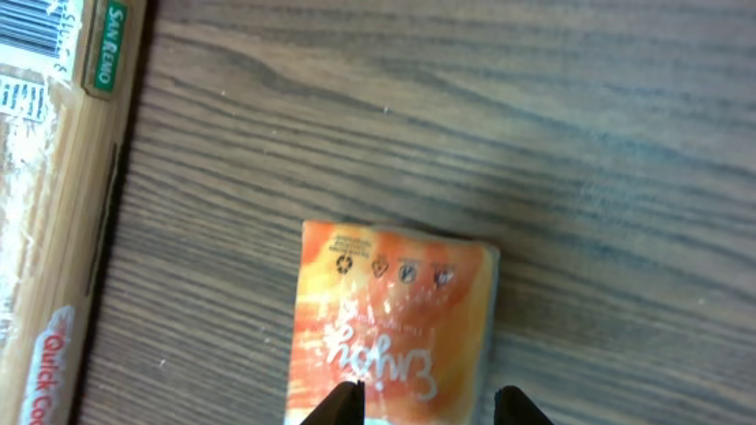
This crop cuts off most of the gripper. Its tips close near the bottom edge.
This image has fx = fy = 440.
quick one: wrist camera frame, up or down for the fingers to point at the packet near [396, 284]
up
